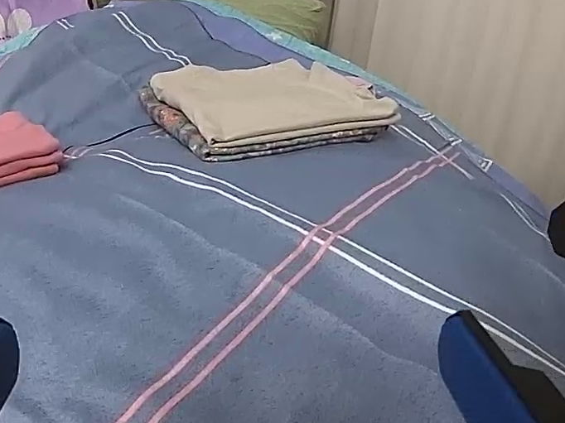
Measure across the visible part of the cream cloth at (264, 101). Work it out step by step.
Physical size ≈ 23.8 cm
Opposite edges: (175, 107), (374, 95)
Size in pixels = √((374 - 175)² + (107 - 95)²) = 199 px
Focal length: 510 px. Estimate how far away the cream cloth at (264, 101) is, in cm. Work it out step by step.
Distance from the camera = focal length · physical size / size in pixels = 510 · 23.8 / 199 = 61.0 cm
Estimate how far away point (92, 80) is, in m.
0.751
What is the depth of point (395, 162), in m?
0.529
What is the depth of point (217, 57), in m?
0.839
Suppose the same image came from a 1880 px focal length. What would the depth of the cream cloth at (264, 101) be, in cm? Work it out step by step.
Distance from the camera = focal length · physical size / size in pixels = 1880 · 23.8 / 199 = 224.8 cm
